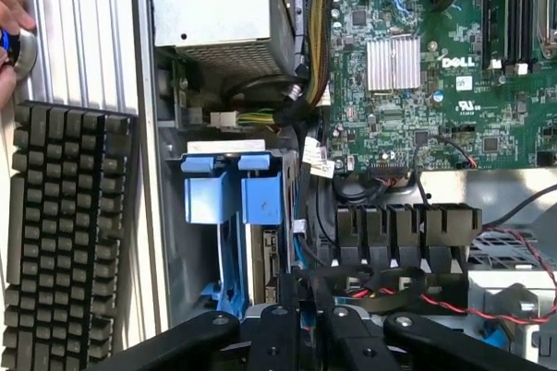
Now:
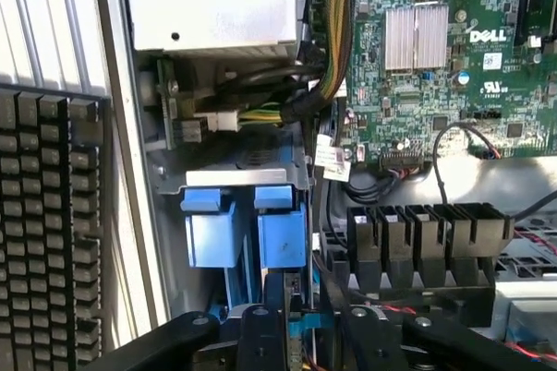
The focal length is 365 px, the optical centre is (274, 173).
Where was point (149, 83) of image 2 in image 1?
[165, 79]
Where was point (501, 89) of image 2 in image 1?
[474, 107]
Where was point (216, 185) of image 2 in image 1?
[210, 154]
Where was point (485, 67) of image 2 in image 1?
[458, 88]
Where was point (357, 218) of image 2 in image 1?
[339, 210]
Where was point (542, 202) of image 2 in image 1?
[519, 207]
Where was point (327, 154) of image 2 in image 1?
[313, 153]
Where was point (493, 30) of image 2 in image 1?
[462, 58]
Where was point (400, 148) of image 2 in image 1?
[385, 158]
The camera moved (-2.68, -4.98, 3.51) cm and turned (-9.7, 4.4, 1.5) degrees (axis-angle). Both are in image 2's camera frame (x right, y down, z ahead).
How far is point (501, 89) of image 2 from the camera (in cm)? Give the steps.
Match in image 1: (474, 107)
Lens distortion: small
Corrected for the turn = (474, 107) rotated by (9.7, -4.4, -1.5) degrees = (445, 39)
Disparity in x = 445 - 501 = -56 px
Pixels from centre = 445 - 274 = 171 px
Depth = (focal length * move right - pixels from centre * move ahead) / disparity = (365 * (-2.68) - 171 * 3.51) / (-56) = (-978.2 - 600.21) / (-56) = -1578.41 / (-56) = 28.2 cm
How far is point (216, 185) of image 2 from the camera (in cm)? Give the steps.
Match in image 1: (210, 154)
Lens distortion: small
Corrected for the turn = (210, 154) rotated by (9.7, -4.4, -1.5) degrees = (177, 92)
Disparity in y = 92 - 185 = -93 px
Pixels from centre = 92 - 173 = -81 px
Depth = (focal length * move down - pixels from centre * move ahead) / disparity = (365 * (-4.98) - (-81) * 3.51) / (-93) = (-1817.7 - (-284.31)) / (-93) = -1533.39 / (-93) = 16.5 cm
